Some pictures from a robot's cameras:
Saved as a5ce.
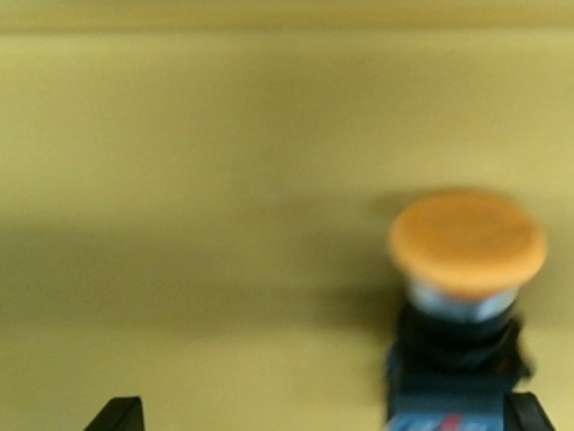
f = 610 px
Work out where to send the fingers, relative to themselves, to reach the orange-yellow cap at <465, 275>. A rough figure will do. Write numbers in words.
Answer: Right thirty-five millimetres, up thirty-nine millimetres, back twelve millimetres
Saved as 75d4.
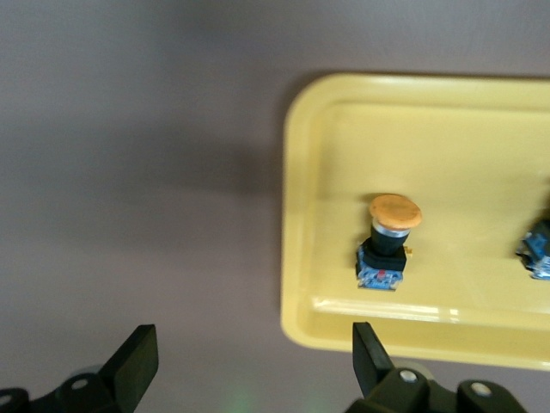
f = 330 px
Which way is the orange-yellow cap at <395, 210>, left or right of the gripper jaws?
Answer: Right
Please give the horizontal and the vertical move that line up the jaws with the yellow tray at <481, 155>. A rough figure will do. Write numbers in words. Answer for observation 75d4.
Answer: Right one hundred sixty-one millimetres, up eighty-eight millimetres
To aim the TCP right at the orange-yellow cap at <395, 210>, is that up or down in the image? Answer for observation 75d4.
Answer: Up
